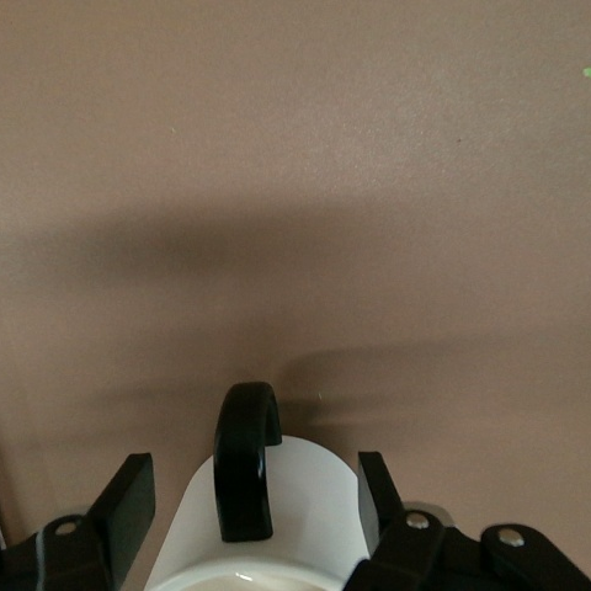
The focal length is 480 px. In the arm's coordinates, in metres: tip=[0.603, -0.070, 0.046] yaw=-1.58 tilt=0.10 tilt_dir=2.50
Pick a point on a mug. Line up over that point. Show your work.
Mug: at (307, 517)
Where the gripper would land: (254, 470)
Offset right in the image ~ 0.018 m
Offset up in the image ~ -0.021 m
Image right, in the arm's axes = (cos(yaw), sin(yaw)) = (cos(-1.58), sin(-1.58)) = (-0.009, -1.000)
Image up, in the arm's axes = (-sin(yaw), cos(yaw)) = (1.000, -0.009)
Move = offset right * image right + offset up * image up = 0.018 * (-0.009, -1.000) + (-0.021) * (1.000, -0.009) = (-0.021, -0.018) m
New position = tip + move = (0.603, -0.070) + (-0.021, -0.018) = (0.582, -0.088) m
Distance to move = sqrt((-0.021)**2 + (-0.018)**2) = 0.028 m
Already lined up (within 0.02 m)? 0.028 >= 0.02, so no
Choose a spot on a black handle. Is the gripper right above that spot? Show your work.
Black handle: at (246, 461)
Where the gripper would land: (254, 470)
Offset right in the image ~ 0.000 m
Offset up in the image ~ 0.012 m
Image right, in the arm's axes = (cos(yaw), sin(yaw)) = (cos(-1.58), sin(-1.58)) = (-0.009, -1.000)
Image up, in the arm's axes = (-sin(yaw), cos(yaw)) = (1.000, -0.009)
Move = offset right * image right + offset up * image up = 0.000 * (-0.009, -1.000) + 0.012 * (1.000, -0.009) = (0.012, 0.000) m
New position = tip + move = (0.603, -0.070) + (0.012, 0.000) = (0.615, -0.070) m
Distance to move = sqrt(0.012**2 + 0.000**2) = 0.012 m
Lined up (within 0.02 m)? 0.012 < 0.02, so yes
